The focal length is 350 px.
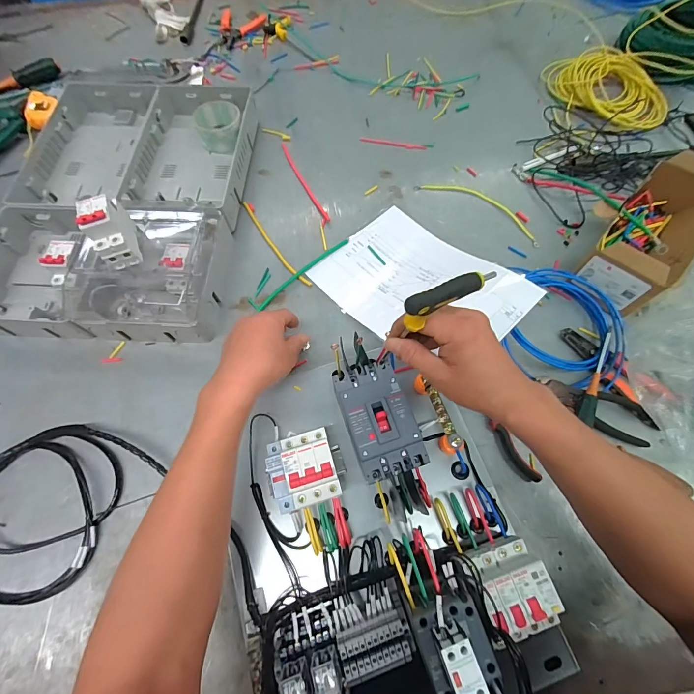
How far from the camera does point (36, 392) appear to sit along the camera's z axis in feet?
1.640

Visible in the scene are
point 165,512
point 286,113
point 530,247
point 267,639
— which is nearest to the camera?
point 165,512

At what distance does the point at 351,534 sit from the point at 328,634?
95mm

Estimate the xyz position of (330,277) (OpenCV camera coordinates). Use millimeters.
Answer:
(-27, -112, 556)

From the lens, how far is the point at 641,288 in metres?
0.468

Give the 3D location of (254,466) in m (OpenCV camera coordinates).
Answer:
(-0.117, 0.150, 0.435)

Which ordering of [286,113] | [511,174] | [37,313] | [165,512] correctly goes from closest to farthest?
[165,512] < [37,313] < [511,174] < [286,113]

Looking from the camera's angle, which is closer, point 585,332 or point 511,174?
point 585,332

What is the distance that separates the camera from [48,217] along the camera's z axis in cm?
56.9

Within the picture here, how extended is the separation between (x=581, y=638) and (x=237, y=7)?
53.14 inches

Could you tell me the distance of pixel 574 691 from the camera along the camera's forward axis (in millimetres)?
370

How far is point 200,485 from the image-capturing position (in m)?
0.307

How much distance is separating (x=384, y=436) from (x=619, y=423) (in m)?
0.350

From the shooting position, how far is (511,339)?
48.7cm

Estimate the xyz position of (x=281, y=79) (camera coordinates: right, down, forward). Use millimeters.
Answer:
(-140, -576, 746)

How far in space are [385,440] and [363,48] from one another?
890 millimetres

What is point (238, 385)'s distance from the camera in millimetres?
343

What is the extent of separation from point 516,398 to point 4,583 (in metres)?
0.604

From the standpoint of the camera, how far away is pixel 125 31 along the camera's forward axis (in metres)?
0.827

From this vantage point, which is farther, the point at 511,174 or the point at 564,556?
the point at 511,174

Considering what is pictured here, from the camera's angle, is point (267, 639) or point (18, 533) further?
point (18, 533)

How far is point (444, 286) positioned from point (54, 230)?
0.673m

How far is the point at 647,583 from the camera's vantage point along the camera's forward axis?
298mm
